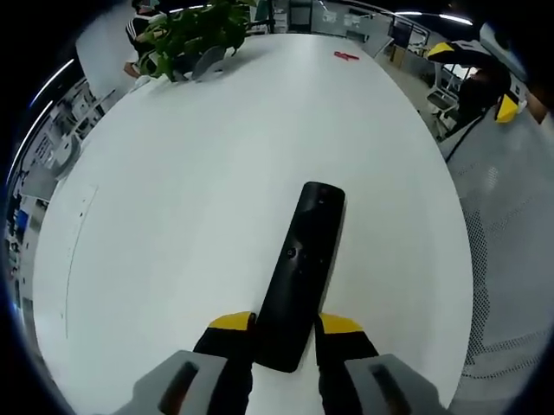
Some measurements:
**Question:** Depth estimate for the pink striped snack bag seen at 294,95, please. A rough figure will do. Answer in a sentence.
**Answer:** I'd need a view that shows the pink striped snack bag, and this one doesn't.

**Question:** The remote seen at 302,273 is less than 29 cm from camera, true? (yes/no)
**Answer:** Yes.

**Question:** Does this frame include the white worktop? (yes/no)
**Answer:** Yes.

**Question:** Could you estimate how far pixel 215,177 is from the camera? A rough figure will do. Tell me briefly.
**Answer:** 18 cm or so.

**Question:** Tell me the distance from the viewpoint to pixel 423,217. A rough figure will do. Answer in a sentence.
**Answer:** I'd estimate 16 cm.

